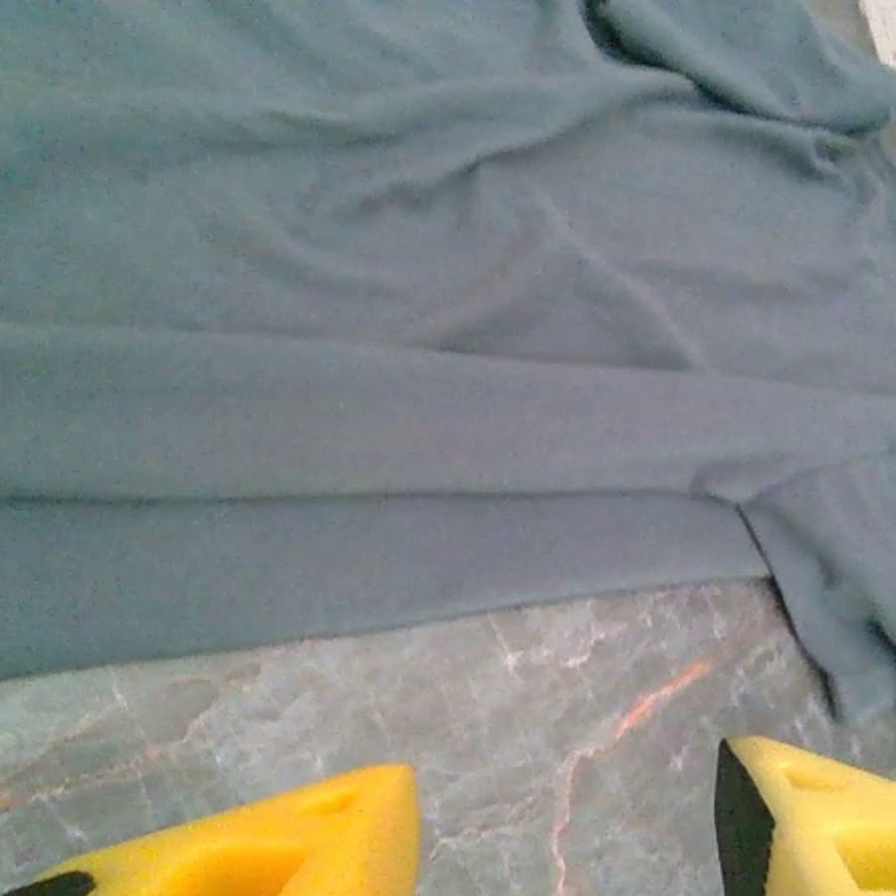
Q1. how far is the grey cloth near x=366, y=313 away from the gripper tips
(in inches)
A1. Approximately 9.0 in

